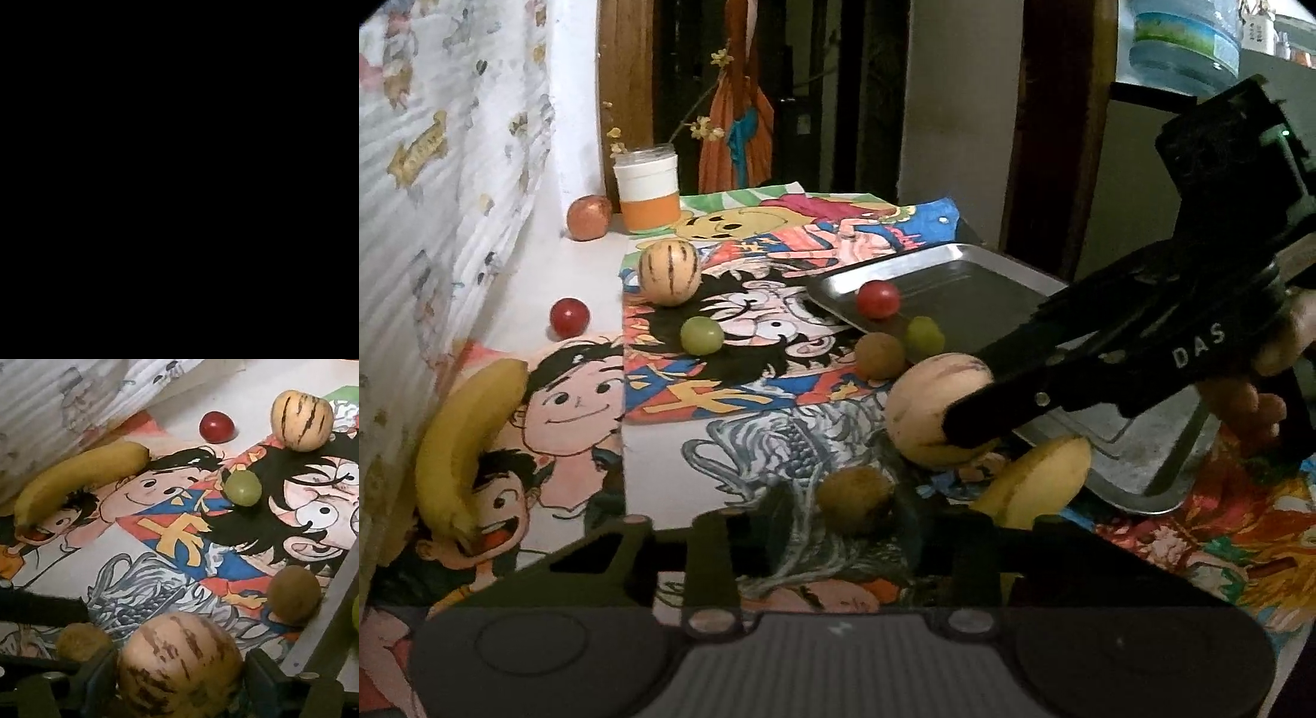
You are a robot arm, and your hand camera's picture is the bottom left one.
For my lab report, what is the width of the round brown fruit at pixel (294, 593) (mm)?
About 26 millimeters across.
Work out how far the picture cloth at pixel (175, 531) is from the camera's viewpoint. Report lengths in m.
0.277 meters, roughly.
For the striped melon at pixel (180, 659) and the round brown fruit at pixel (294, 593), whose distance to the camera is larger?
The round brown fruit is further away.
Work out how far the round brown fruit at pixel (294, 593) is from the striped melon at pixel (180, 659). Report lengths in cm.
They're about 7.5 centimeters apart.
